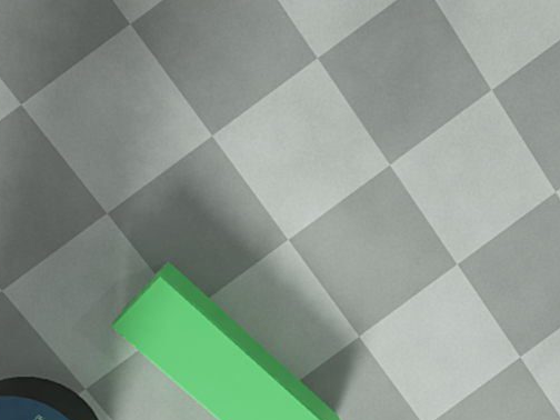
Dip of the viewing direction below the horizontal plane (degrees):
83
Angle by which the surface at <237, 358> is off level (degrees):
0
